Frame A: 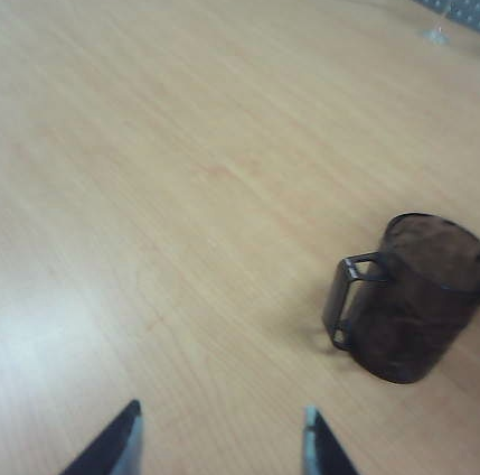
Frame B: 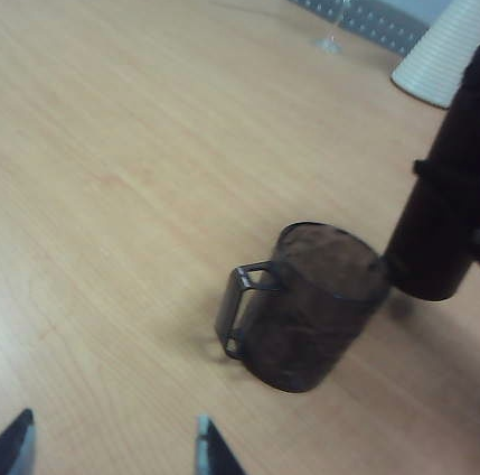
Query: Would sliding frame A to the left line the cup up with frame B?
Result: yes
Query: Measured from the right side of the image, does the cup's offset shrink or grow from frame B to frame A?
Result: shrink
